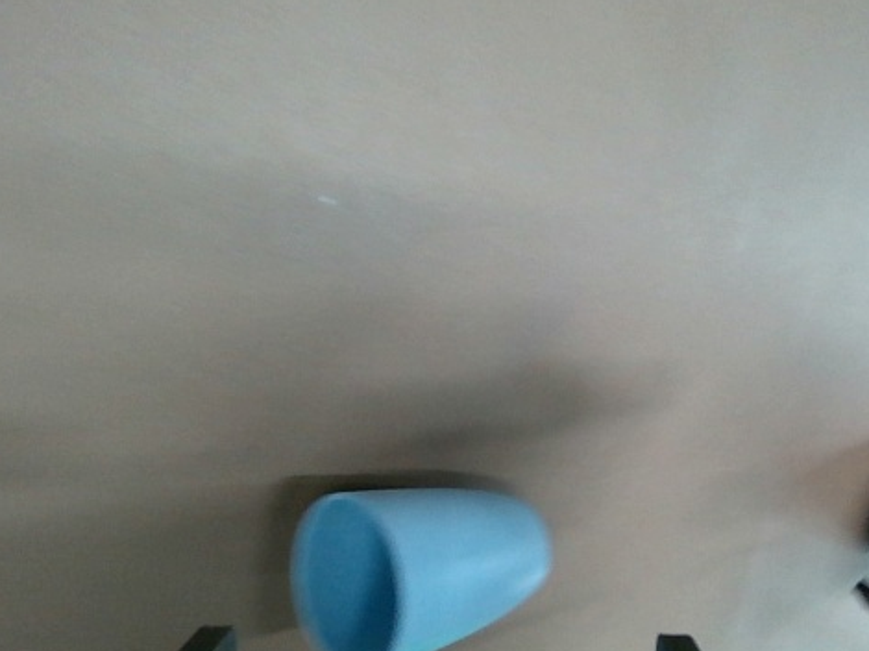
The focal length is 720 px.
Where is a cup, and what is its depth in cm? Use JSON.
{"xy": [402, 572], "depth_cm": 27.2}
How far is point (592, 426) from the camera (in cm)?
42.8
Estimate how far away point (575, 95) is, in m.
0.344
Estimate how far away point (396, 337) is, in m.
0.321
